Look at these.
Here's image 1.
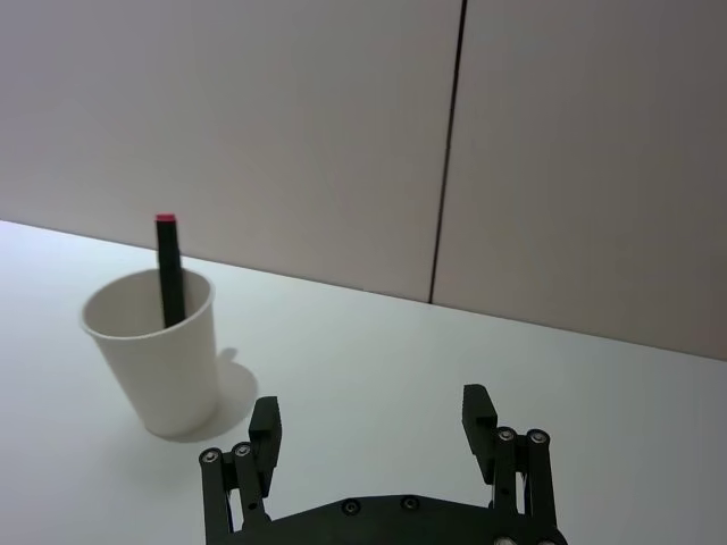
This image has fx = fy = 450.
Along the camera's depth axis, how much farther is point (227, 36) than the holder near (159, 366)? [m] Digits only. 0.117
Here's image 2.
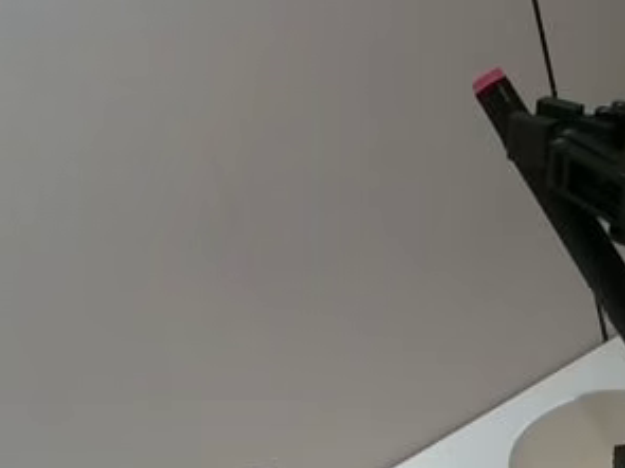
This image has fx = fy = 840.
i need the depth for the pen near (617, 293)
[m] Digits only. 0.297
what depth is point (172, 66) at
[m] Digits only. 0.454
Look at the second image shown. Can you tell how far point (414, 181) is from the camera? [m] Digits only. 0.522
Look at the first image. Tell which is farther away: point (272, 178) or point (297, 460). point (272, 178)
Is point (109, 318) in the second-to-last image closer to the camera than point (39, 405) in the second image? Yes.
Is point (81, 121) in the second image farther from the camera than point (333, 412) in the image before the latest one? Yes.
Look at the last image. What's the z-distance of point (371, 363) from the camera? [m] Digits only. 0.539
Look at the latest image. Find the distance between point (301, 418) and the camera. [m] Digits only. 0.528
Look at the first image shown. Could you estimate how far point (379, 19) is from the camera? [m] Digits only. 0.368
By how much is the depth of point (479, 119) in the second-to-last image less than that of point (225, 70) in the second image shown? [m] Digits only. 0.081
